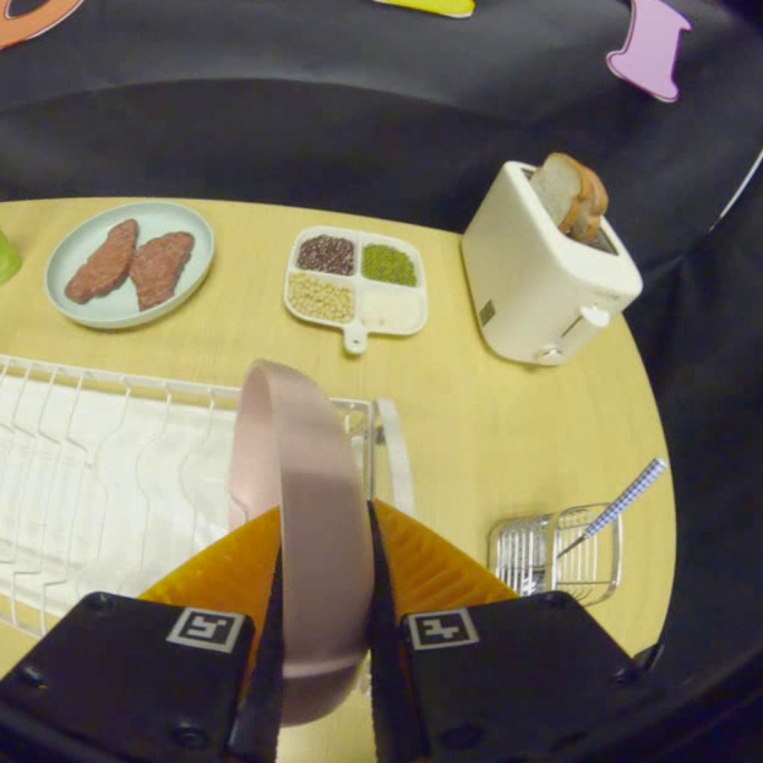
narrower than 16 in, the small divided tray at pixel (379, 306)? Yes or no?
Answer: yes
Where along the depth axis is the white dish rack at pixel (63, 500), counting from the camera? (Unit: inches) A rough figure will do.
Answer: approximately 10 in
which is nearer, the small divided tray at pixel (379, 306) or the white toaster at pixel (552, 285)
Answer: the white toaster
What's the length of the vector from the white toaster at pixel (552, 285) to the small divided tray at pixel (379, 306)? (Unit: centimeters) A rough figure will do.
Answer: approximately 20 cm
